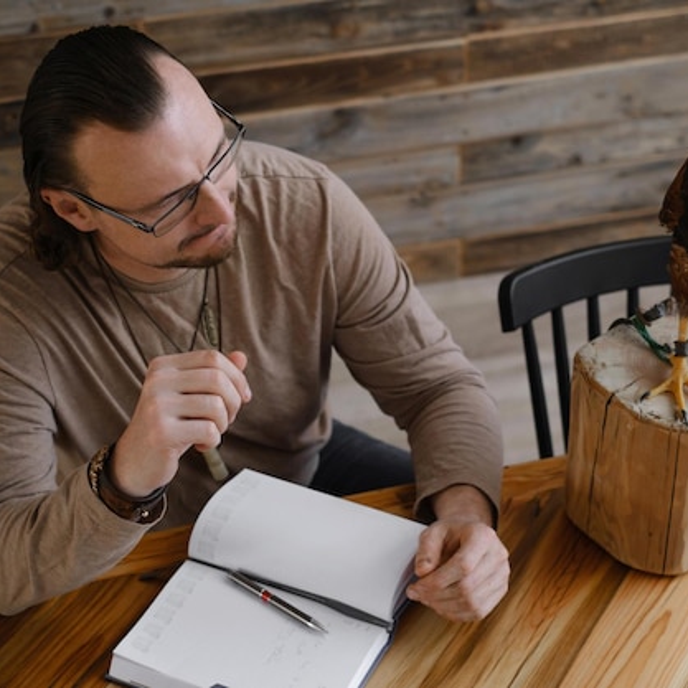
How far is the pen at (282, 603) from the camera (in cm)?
122.2
